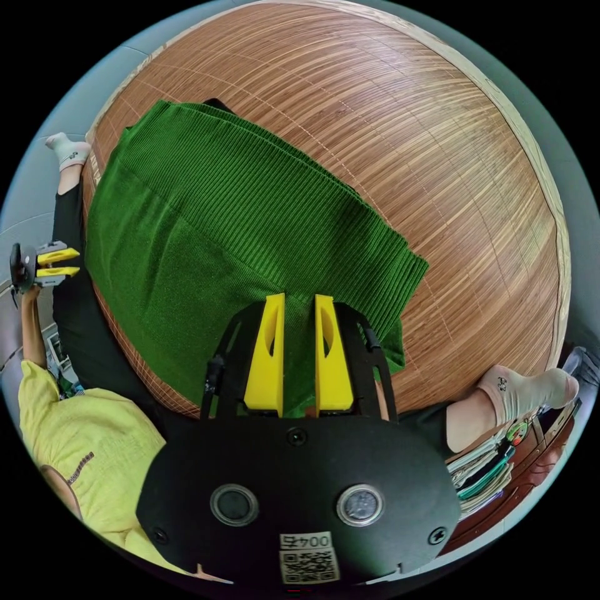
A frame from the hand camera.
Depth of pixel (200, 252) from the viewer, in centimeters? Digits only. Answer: 15.0
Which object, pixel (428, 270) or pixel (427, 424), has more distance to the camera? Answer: pixel (427, 424)
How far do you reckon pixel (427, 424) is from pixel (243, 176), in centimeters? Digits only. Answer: 43.3
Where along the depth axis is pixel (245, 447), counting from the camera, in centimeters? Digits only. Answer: 4.1
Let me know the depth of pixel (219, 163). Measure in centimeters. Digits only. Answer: 11.9
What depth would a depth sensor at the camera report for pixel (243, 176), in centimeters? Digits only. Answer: 12.4
